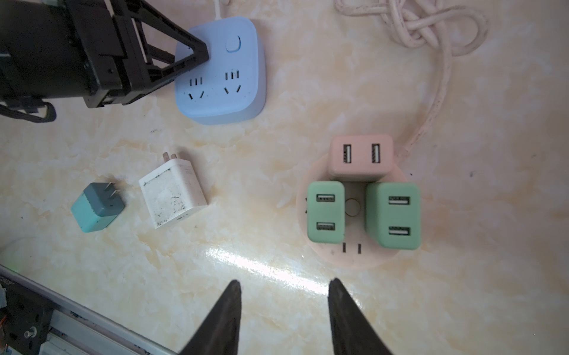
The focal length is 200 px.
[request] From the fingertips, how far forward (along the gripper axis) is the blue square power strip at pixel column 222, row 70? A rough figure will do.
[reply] 17cm
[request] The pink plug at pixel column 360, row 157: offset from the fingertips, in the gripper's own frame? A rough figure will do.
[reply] Right by 5cm, up by 4cm, forward by 6cm
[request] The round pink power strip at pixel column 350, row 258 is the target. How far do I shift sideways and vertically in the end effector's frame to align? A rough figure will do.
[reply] Right by 6cm, down by 5cm
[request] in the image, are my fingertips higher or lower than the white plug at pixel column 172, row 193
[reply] Lower
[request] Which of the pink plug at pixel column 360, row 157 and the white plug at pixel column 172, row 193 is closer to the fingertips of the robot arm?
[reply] The pink plug
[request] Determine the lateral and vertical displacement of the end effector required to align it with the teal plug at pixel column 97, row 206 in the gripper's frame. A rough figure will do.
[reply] Left by 22cm, down by 5cm
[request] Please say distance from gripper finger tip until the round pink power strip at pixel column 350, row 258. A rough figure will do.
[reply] 10cm
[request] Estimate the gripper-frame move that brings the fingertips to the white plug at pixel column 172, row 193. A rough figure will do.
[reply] Left by 12cm, down by 2cm, forward by 12cm
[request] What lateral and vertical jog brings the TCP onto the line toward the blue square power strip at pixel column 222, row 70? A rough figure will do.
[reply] Left by 6cm, up by 9cm
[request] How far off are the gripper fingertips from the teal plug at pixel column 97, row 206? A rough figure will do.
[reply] 27cm
